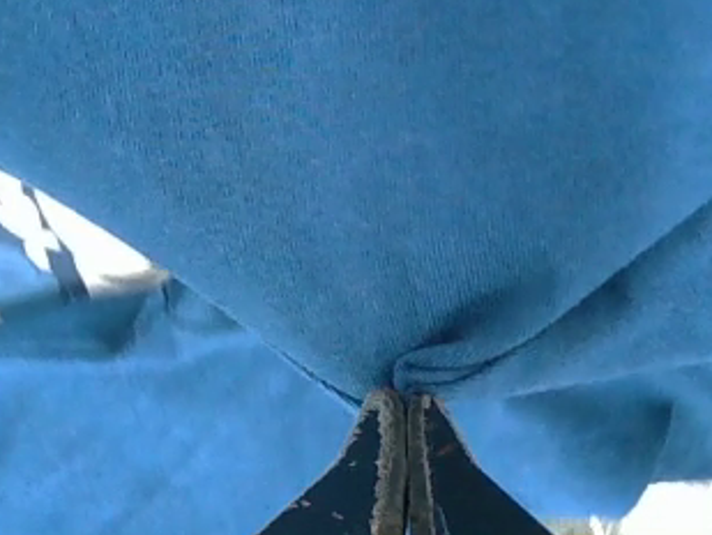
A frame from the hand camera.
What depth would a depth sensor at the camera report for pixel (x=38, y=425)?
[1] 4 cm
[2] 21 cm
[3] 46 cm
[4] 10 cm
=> 2
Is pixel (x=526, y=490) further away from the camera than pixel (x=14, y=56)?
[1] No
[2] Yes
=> 2
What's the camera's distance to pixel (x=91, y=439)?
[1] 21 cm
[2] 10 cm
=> 1
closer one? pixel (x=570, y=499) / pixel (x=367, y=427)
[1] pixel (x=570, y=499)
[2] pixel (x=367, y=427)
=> 2
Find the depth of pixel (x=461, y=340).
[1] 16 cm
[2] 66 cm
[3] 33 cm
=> 1
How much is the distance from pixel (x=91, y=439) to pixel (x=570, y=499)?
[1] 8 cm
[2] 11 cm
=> 2
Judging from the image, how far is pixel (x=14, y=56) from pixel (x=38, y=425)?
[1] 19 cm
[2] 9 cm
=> 2
